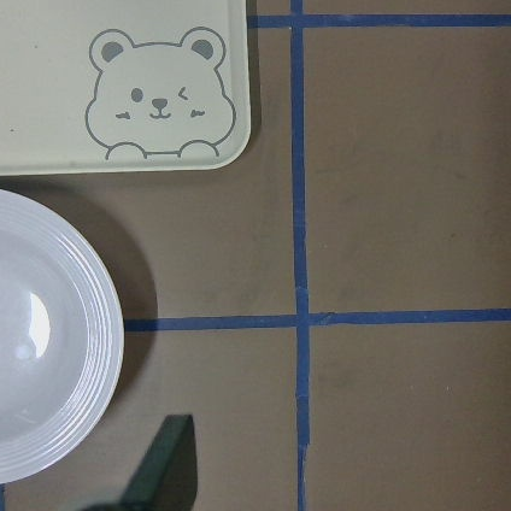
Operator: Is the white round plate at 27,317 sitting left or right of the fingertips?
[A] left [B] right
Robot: A
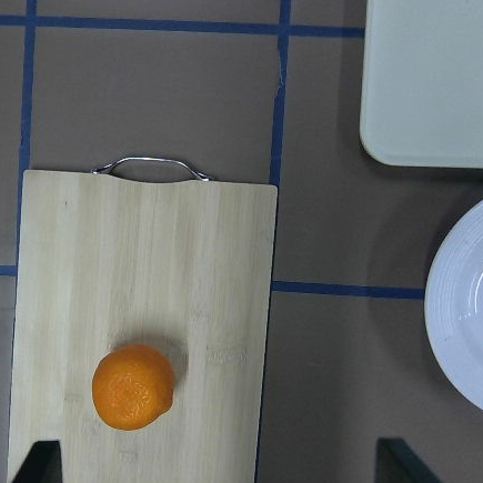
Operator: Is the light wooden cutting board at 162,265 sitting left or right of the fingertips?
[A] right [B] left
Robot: B
